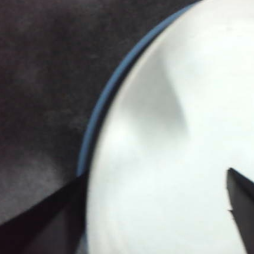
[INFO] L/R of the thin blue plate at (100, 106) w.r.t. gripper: Left.
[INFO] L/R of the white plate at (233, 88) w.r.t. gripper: Right.
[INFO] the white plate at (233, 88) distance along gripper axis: 0.070 m.
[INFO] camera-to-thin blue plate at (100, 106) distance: 0.142 m.
